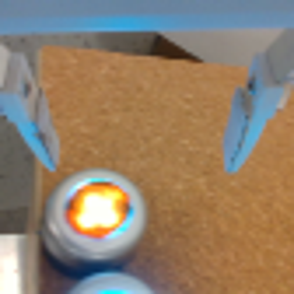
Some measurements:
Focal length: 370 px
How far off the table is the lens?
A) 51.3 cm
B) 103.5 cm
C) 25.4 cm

C

